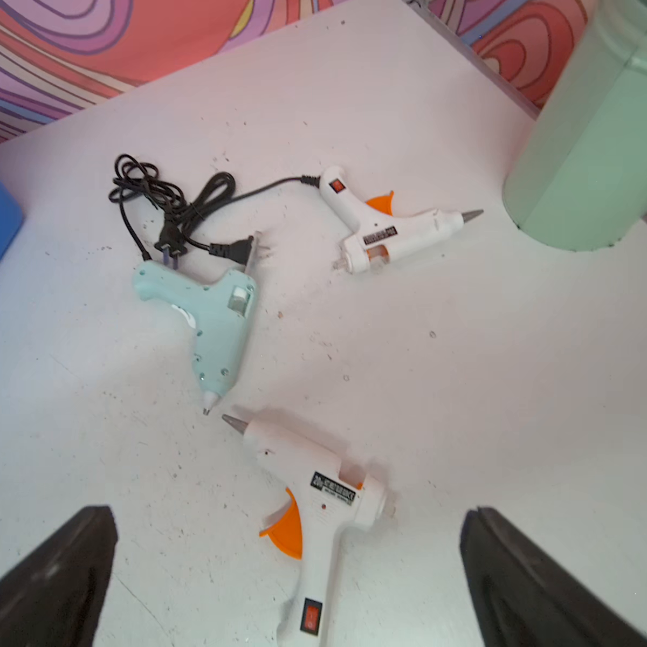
**From the wrist camera, does the small mint glue gun at pixel (220, 325) show up left or right of the gripper?**
The answer is left.

**Along the gripper's pointing direction, how far is the fingertip plane from the green cup at pixel (624, 146)?**
About 0.188 metres.

**in my own camera frame should I move up or down so I'm pointing straight at the green cup at pixel (624, 146)**
That's a move up.

**Figure out whether the green cup at pixel (624, 146) lies left or right of the hand.**
Right, no doubt.

**How far in the gripper's pointing direction does the small mint glue gun at pixel (220, 325) lie beyond the fingertips?**
The small mint glue gun at pixel (220, 325): 0.203 metres.

